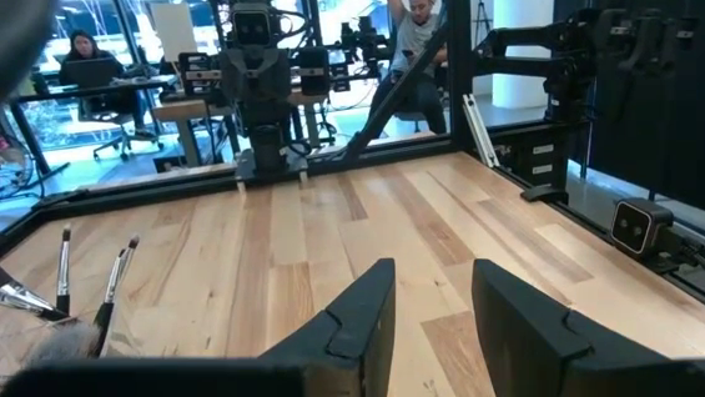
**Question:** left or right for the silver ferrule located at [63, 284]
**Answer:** left

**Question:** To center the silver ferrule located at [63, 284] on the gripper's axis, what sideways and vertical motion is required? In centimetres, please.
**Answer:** left 27.8 and down 10.9

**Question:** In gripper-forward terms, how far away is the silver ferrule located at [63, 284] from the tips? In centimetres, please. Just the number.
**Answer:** 18.1

